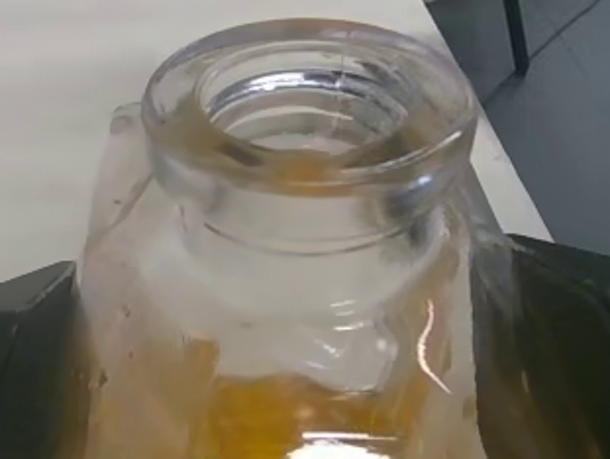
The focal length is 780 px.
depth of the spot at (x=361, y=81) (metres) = 0.097
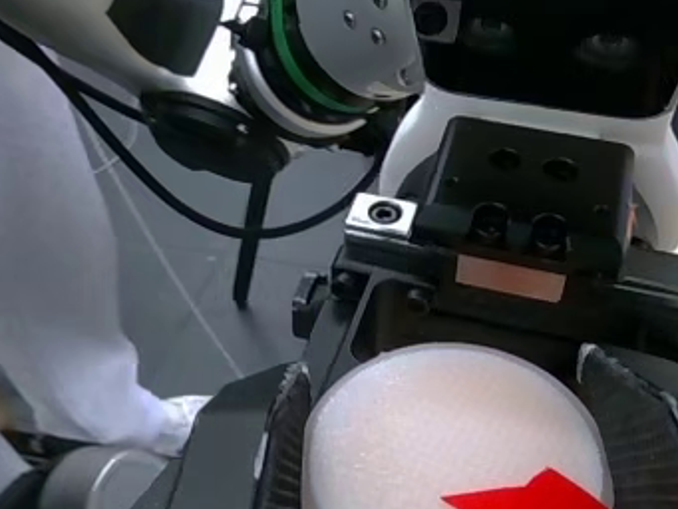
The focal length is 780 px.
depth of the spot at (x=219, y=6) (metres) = 0.327
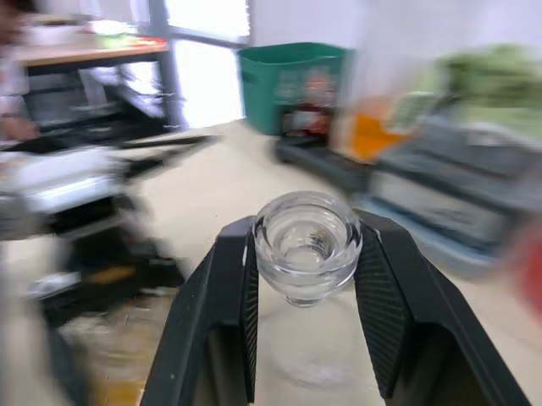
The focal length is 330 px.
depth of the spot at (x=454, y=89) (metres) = 0.387
